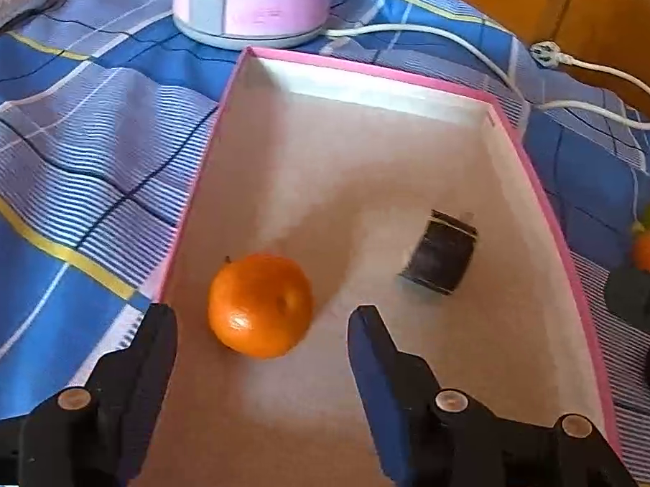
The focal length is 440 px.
Planning a pinch grasp on the orange at <258, 295>: how wide is it, in cm? Digits only. 3.8
Say the depth of the orange at <258, 295>. Answer in cm. Digits only. 15.2
